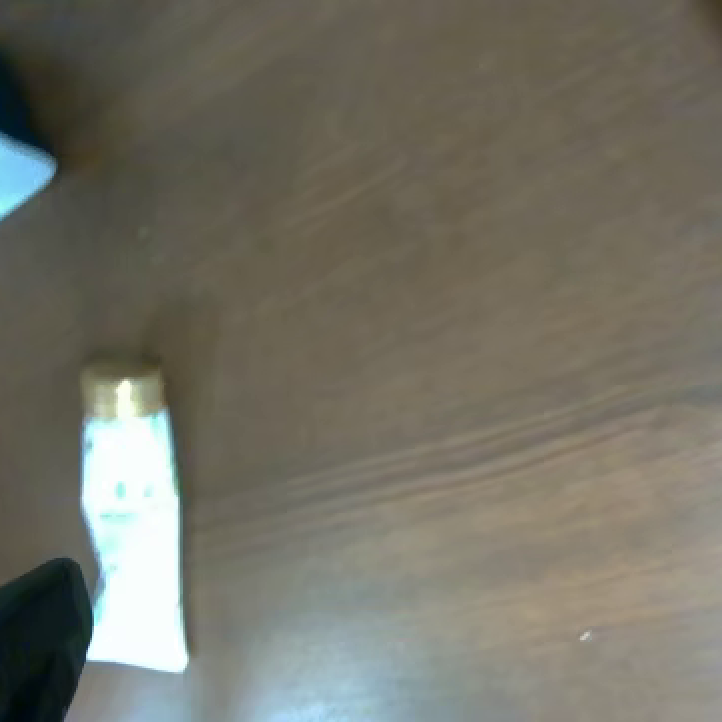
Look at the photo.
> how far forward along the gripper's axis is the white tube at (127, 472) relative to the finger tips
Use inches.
Around 10.7 inches.
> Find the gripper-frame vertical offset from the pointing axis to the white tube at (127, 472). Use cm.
16.6 centimetres down.
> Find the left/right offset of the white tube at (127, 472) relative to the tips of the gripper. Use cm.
18.1 centimetres left.
